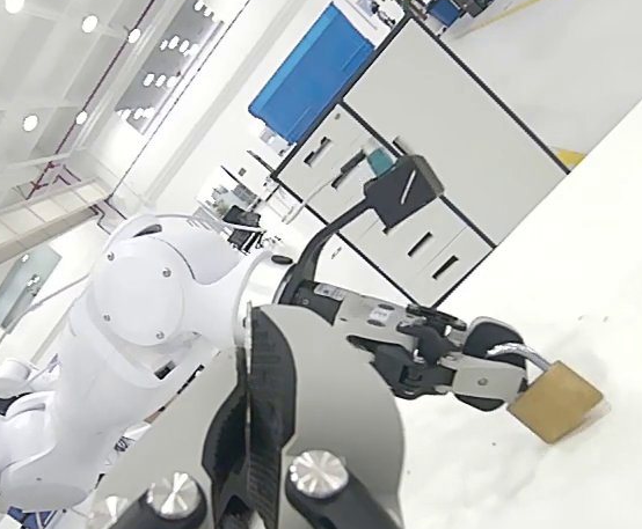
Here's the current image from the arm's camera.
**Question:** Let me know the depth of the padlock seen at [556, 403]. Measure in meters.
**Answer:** 0.35 meters.

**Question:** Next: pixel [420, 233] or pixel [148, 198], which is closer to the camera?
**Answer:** Pixel [420, 233].

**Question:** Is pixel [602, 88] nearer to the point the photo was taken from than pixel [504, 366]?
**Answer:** No.

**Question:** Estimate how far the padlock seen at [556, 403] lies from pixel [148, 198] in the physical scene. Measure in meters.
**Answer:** 6.21 meters.

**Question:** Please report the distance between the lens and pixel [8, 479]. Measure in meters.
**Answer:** 0.45 meters.

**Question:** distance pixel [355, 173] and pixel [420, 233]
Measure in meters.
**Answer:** 0.36 meters.

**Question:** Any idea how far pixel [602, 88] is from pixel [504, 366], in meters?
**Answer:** 2.85 meters.

